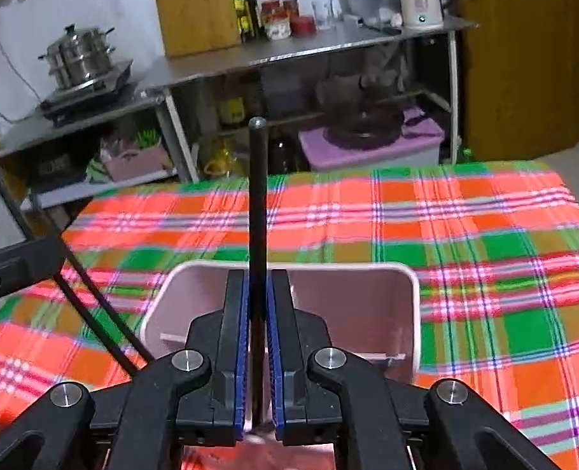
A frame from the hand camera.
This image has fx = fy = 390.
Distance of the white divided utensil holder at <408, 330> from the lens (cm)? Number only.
19.3
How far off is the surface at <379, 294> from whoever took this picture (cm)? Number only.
22.3
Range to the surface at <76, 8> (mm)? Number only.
1265
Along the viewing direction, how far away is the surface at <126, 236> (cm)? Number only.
52.8
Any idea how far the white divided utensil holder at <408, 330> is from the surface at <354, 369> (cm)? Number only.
12.4
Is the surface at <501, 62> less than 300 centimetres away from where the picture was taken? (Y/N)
Y
